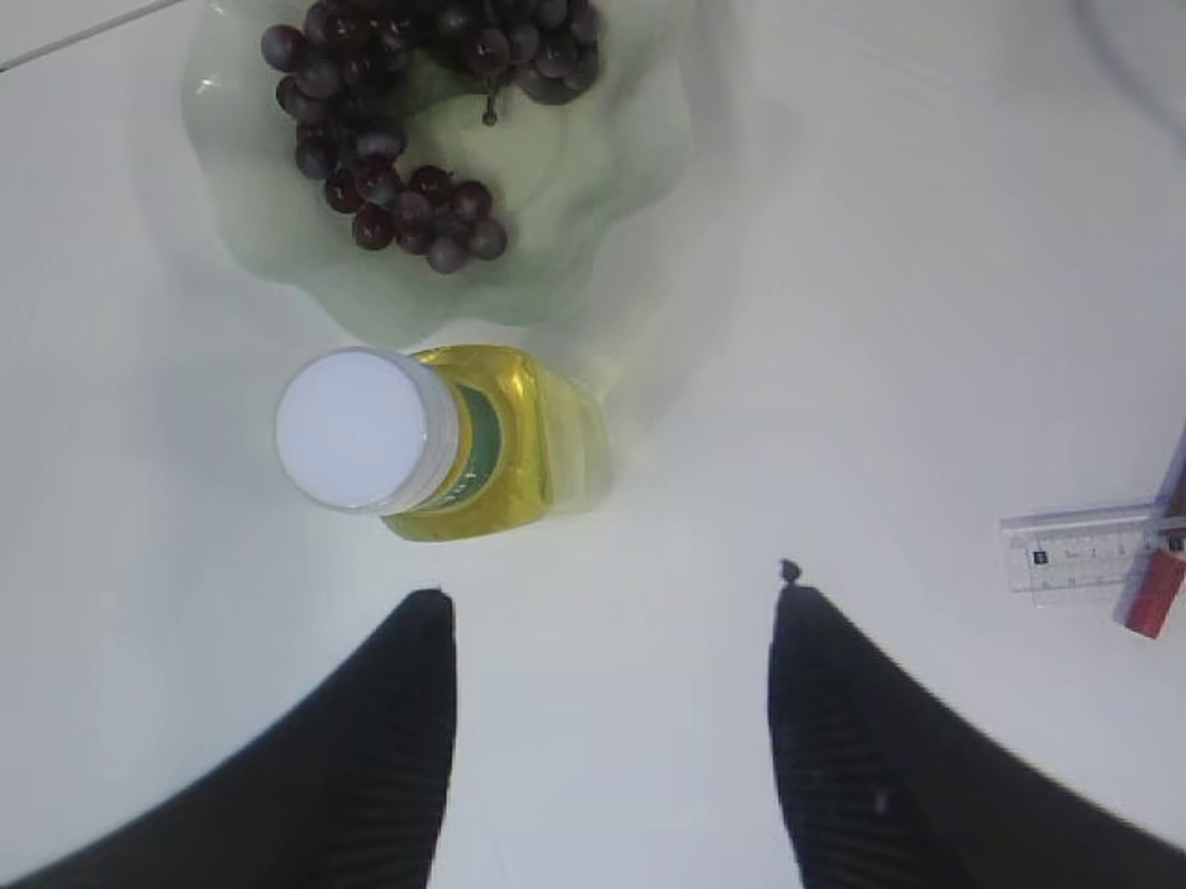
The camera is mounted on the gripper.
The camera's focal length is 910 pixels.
### Taking the camera as the origin, where is the bottle? Express it as x, y, z in m along x forward, y left, z up.
(0.229, 0.035, -0.007)

